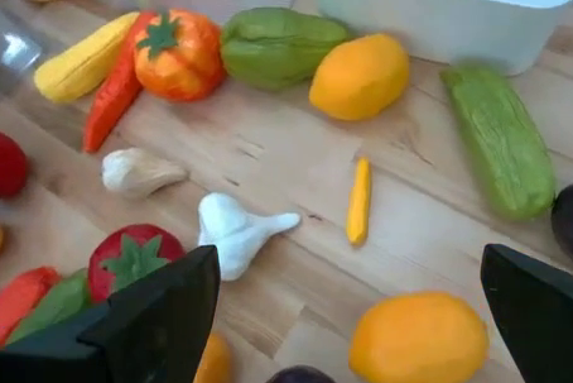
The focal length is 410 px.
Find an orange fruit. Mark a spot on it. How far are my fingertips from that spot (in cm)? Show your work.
Where the fingertips would meet: at (353, 265), depth ≈ 10.9 cm
Orange fruit: at (418, 341), depth ≈ 22.2 cm
Forward = object depth - fingertip depth = 22.2 - 10.9 = 11.3 cm
Right of the fingertips ≈ 4.6 cm
Down from the fingertips ≈ 6.1 cm
Distance = sqrt(forward^2 + right^2 + down^2) = sqrt(11.3^2 + 4.6^2 + 6.1^2) = 13.6 cm
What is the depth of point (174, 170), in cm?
34.5
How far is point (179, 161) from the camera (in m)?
0.36
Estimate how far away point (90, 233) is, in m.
0.35
